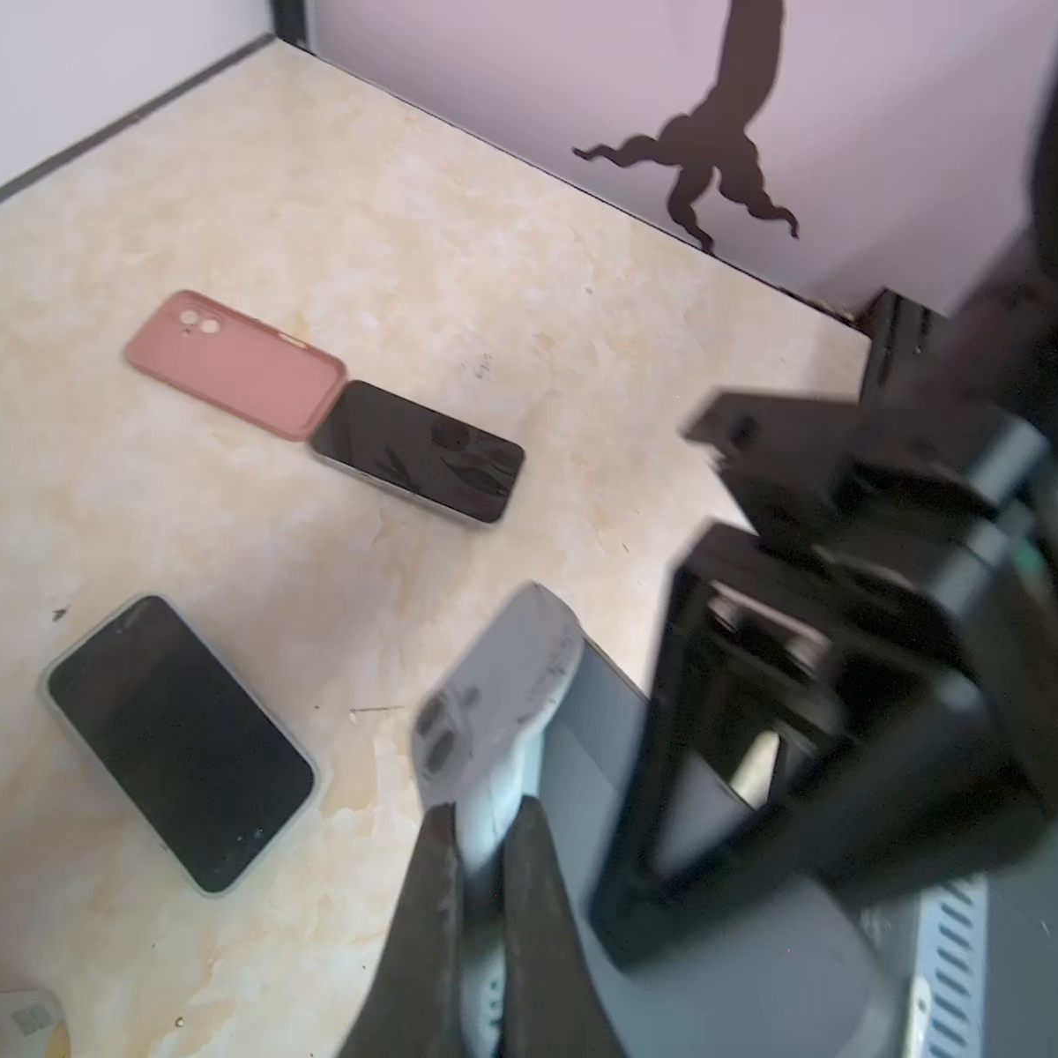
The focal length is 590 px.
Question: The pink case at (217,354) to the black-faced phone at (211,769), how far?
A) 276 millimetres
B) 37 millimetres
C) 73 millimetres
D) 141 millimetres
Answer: A

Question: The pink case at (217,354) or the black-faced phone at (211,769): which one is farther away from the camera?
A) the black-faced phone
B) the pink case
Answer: B

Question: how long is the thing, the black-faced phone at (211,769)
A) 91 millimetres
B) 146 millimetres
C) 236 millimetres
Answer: B

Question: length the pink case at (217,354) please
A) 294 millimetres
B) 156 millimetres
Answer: B

